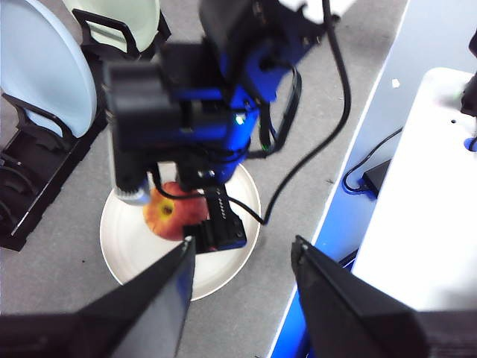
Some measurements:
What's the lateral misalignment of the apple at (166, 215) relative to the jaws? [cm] 8.6 left
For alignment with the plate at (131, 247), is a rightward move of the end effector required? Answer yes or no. no
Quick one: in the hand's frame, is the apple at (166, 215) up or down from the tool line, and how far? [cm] 9.7 down
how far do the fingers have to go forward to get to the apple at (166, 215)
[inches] 9.1
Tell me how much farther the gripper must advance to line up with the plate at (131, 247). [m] 0.261
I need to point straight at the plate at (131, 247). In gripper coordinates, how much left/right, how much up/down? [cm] 14.1 left / 15.7 down
